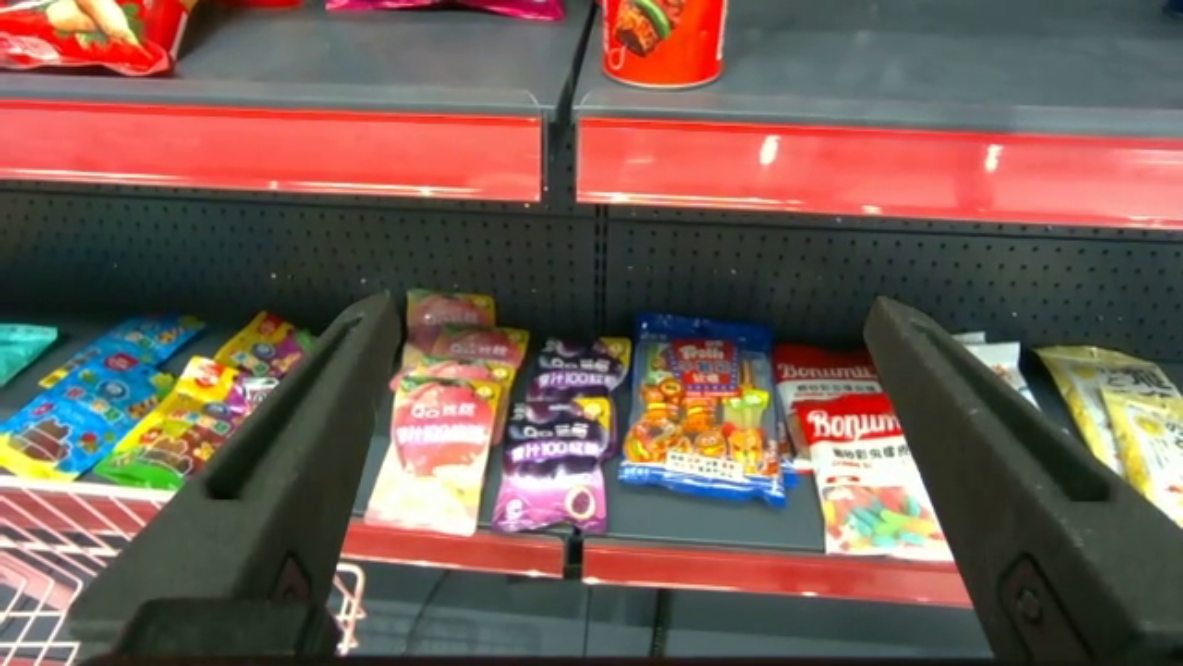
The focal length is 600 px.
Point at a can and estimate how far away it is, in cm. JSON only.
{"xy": [662, 34], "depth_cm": 29.2}
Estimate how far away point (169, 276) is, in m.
0.769
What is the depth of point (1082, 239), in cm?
64.6
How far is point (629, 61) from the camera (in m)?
0.306
